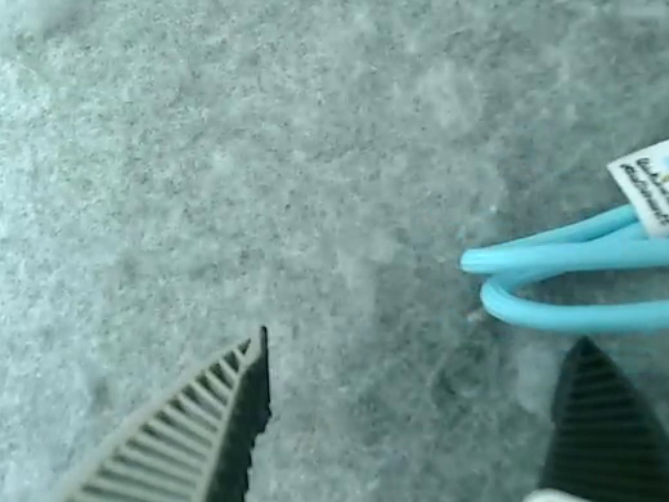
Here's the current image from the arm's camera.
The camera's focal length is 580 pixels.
Along the camera's viewing axis, the point at (x=472, y=160) is 157 millimeters out.
The point at (x=30, y=303) lies at roughly 171 millimeters from the camera.
Measured from the camera, the point at (x=390, y=23) is 165 millimeters away.
Measured point to point, the point at (x=515, y=303) and the point at (x=533, y=162) are 39 millimeters apart.
Looking at the point at (x=223, y=156) and the point at (x=515, y=303), the camera sits closer to the point at (x=515, y=303).
The 3D distance between the point at (x=30, y=303) and the point at (x=472, y=160) comes to 133 millimeters.
The point at (x=533, y=162) has a depth from the camera of 154 millimeters.
The direct distance between the point at (x=279, y=321) and the point at (x=223, y=156) works out to 50 millimeters.
